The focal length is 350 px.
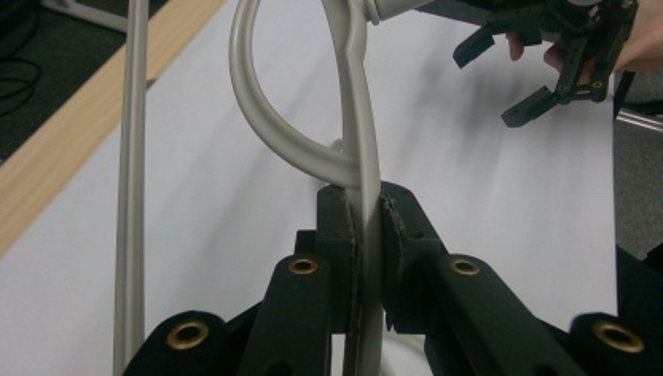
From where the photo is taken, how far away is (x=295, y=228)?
0.319m

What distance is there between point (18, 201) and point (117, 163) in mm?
107

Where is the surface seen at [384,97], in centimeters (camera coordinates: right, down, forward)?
(6.2, -10.4, 39.9)

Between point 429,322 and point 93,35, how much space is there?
1.942m

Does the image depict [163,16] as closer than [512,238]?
No

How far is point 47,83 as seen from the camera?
1.389m

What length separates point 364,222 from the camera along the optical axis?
9.3 cm

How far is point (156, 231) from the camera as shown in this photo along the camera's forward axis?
1.037 feet

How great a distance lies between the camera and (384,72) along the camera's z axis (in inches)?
16.53

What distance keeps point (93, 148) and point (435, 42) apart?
1.410ft

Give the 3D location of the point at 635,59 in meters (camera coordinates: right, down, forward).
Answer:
(0.252, -0.106, 0.285)

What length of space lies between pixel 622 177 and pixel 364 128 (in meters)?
1.385

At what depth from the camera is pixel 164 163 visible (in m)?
0.352

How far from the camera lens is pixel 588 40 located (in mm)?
274

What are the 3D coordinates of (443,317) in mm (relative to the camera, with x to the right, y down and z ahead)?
(21, 25, 66)

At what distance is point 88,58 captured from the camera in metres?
1.460

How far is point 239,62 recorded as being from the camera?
0.379 ft

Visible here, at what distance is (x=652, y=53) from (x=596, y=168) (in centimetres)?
11.8

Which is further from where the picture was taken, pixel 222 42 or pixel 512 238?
pixel 222 42

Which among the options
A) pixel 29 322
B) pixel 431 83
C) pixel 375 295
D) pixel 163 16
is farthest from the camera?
pixel 163 16

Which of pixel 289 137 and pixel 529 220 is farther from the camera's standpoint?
pixel 529 220

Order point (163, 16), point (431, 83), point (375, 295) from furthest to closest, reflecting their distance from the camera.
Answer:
point (163, 16)
point (431, 83)
point (375, 295)

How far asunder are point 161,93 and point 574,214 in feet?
1.495
